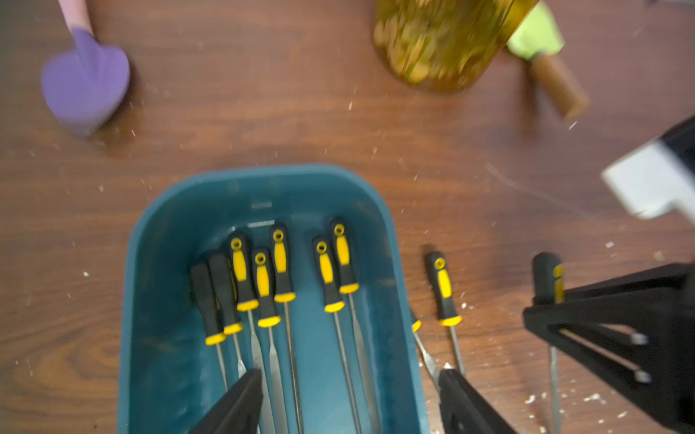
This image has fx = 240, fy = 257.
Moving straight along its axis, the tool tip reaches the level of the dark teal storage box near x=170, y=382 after 0.039 meters.
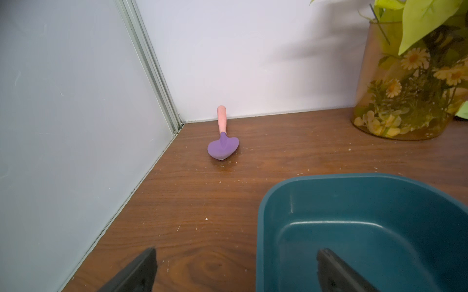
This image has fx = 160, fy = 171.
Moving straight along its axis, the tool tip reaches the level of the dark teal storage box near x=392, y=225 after 0.071 meters.
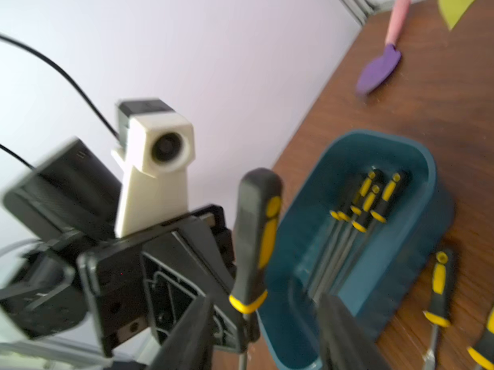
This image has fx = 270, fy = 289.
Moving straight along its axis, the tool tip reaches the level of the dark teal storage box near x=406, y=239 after 0.112 meters.
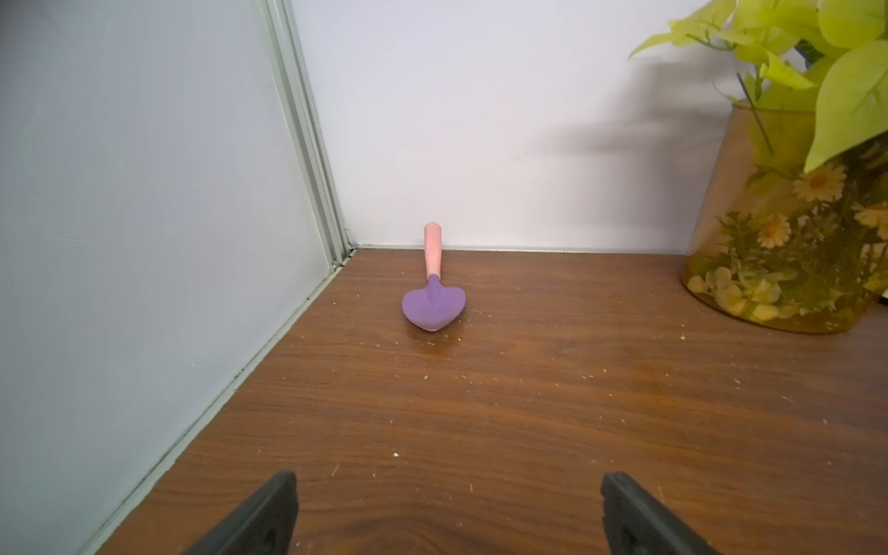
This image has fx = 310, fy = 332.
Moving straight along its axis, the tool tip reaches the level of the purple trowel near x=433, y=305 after 0.253 meters.
